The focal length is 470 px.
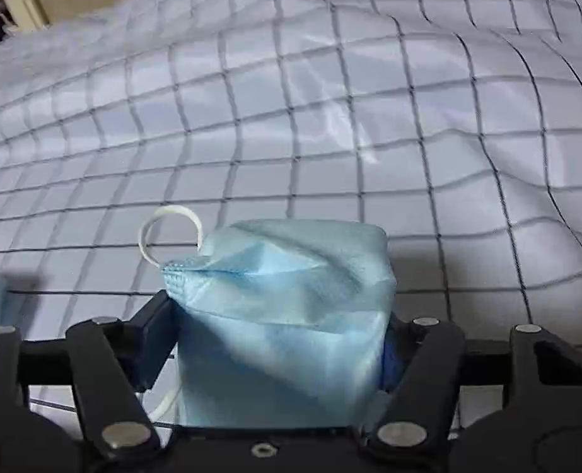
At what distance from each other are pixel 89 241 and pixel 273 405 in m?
0.211

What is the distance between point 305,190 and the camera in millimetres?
276

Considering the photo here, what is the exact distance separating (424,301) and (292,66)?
17.2 centimetres

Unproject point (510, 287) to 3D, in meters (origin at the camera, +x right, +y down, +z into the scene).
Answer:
(0.108, 0.027, 0.214)

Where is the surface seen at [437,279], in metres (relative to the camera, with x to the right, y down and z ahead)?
(0.072, 0.022, 0.224)

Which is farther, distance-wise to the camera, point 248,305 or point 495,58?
point 495,58

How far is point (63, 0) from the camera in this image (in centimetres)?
71.1

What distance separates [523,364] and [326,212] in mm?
192

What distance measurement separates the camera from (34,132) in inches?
14.56

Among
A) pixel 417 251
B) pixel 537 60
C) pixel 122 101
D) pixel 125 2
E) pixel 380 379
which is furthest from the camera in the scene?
pixel 125 2

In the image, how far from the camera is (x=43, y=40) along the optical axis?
56.1 centimetres

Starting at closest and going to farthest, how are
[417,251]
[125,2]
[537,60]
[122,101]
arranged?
1. [417,251]
2. [537,60]
3. [122,101]
4. [125,2]

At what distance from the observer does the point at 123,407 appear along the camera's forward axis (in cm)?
6.4

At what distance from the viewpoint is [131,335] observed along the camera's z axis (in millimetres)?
100

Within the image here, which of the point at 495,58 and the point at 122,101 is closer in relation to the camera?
the point at 495,58

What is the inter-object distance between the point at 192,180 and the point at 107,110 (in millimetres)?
108

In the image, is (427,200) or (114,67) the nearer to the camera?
(427,200)

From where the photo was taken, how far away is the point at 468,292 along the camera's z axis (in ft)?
0.708

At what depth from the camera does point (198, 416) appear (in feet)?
0.390

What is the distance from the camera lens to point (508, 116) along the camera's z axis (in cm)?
25.7

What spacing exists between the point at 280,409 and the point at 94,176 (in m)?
0.273

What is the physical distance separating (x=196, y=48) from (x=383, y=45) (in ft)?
0.435

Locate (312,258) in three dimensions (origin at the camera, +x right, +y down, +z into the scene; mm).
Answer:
(5, 5, 119)
